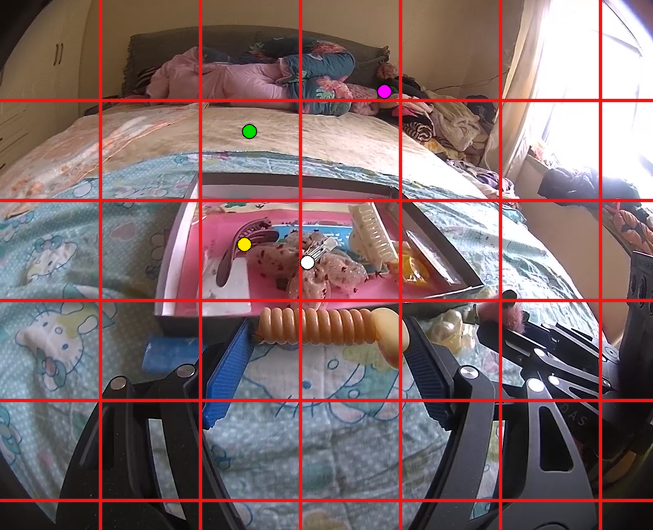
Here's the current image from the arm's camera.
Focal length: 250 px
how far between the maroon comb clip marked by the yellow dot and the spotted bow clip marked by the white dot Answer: 6.1 centimetres.
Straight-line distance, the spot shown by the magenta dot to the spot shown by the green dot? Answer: 138.4 centimetres.
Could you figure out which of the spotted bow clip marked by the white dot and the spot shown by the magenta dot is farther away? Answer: The spot shown by the magenta dot.
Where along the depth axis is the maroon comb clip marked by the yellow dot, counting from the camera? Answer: 22.0 centimetres.
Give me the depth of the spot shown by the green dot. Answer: 61.5 centimetres.
